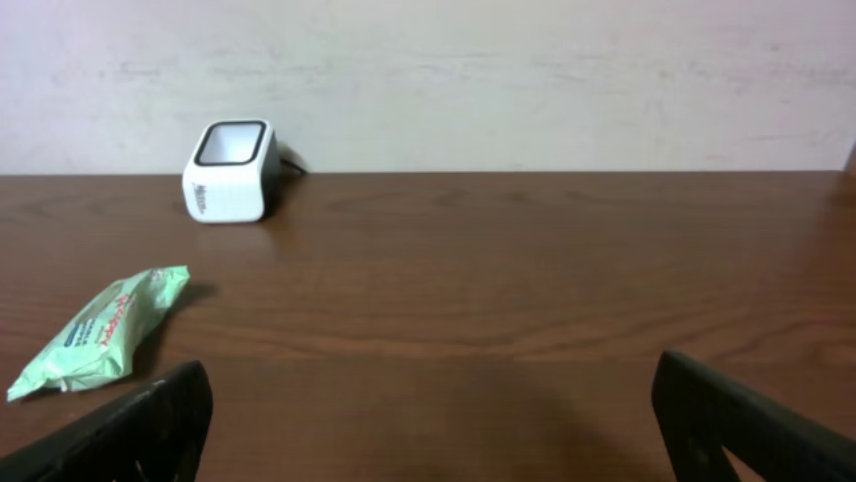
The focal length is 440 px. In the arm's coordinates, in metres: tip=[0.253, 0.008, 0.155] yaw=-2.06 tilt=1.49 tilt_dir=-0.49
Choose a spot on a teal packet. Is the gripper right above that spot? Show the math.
Teal packet: at (84, 359)
Spot straight below the gripper: below the image
Offset right in the image ≈ -0.230 m
Offset up in the image ≈ 0.143 m
Image right, in the arm's axes = (cos(yaw), sin(yaw)) = (cos(-2.06), sin(-2.06)) = (-0.470, -0.883)
Image up, in the arm's axes = (-sin(yaw), cos(yaw)) = (0.883, -0.470)
Move = offset right × image right + offset up × image up = -0.230 × (-0.470, -0.883) + 0.143 × (0.883, -0.470) = (0.234, 0.136) m
Target = tip + move = (0.253, 0.008) + (0.234, 0.136) = (0.487, 0.144) m
Distance to move = √(0.234² + 0.136²) = 0.271 m
Lined up (within 0.02 m)? 0.271 ≥ 0.02, so no
